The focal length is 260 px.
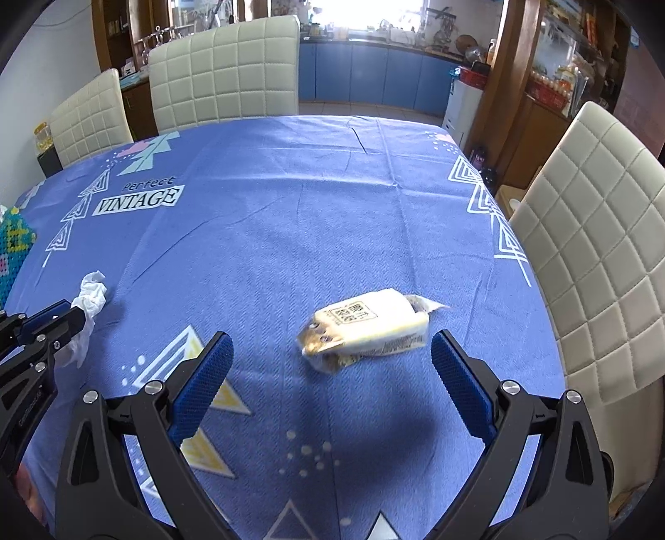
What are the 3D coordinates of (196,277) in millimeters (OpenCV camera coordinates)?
(-112, 9, 192)

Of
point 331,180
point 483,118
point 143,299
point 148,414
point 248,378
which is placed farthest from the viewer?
point 483,118

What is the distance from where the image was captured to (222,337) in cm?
10.4

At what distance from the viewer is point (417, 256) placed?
0.688 ft

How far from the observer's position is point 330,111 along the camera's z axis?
7.505ft

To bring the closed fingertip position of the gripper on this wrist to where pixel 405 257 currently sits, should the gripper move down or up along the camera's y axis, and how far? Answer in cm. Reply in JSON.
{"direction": "up", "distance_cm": 4.4}

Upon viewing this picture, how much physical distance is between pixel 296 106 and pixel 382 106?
8.306ft

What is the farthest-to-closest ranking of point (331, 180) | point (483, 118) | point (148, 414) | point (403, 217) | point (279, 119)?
point (483, 118), point (279, 119), point (331, 180), point (403, 217), point (148, 414)

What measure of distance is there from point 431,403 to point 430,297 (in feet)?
0.265

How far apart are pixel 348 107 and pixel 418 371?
113.41 inches

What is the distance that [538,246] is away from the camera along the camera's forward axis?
34.3cm

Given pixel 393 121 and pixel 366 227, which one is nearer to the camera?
pixel 366 227

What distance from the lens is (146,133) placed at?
1.063 m

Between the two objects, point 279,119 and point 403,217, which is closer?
point 403,217

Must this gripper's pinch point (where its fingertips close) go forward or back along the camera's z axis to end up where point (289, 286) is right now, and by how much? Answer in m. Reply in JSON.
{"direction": "forward", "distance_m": 0.061}

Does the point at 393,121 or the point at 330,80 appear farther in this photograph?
the point at 330,80

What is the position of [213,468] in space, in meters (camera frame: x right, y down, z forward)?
(-0.074, 0.126, 0.110)

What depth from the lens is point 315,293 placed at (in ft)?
0.614

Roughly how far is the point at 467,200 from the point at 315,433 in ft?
0.904

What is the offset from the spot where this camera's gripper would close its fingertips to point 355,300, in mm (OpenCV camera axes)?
(15, -15, 35)

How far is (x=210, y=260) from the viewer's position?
20.2cm

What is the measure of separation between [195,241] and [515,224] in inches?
20.38

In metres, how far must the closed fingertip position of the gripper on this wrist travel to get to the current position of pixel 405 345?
0.043

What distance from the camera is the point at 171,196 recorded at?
0.254m

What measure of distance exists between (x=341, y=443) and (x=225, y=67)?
2.203 ft

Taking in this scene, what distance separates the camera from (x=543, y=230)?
32.9cm

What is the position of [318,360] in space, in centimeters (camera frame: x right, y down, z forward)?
(-0.7, 4.5, 11.8)
